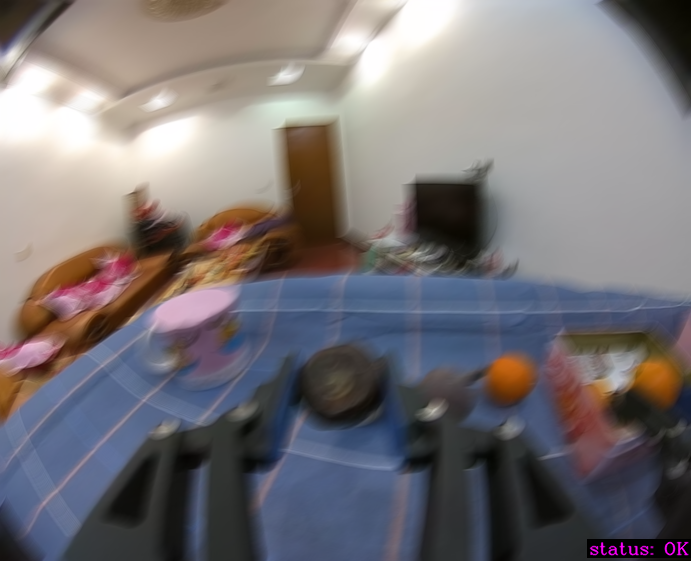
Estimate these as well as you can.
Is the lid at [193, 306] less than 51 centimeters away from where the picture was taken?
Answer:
yes
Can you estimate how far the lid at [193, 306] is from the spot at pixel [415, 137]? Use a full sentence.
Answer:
The spot at pixel [415, 137] and the lid at [193, 306] are 233.0 centimeters apart.
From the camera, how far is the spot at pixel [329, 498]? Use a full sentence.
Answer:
The spot at pixel [329, 498] appears at a camera distance of 13.6 centimeters.
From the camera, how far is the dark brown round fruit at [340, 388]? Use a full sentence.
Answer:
Measured from the camera, the dark brown round fruit at [340, 388] is 9.9 centimeters away.
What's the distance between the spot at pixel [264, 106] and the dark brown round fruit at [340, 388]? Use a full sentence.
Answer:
The real-world distance between the spot at pixel [264, 106] and the dark brown round fruit at [340, 388] is approximately 461.1 centimeters.
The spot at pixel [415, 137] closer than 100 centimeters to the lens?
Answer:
no
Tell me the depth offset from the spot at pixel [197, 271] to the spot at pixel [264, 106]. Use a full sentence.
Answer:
The depth of the spot at pixel [264, 106] exceeds that of the spot at pixel [197, 271] by 149.1 centimeters.
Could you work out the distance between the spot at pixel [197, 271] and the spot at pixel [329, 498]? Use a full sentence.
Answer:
The distance of the spot at pixel [197, 271] from the spot at pixel [329, 498] is about 205.2 centimeters.
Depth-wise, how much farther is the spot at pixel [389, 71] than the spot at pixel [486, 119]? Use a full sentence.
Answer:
In this image, the spot at pixel [389, 71] is behind the spot at pixel [486, 119] by roughly 78.5 centimeters.
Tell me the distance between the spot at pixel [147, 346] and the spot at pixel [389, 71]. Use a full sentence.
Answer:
Going straight from the spot at pixel [147, 346] to the spot at pixel [389, 71] covers 297.7 centimeters.
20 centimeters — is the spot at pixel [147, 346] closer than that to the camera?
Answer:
no
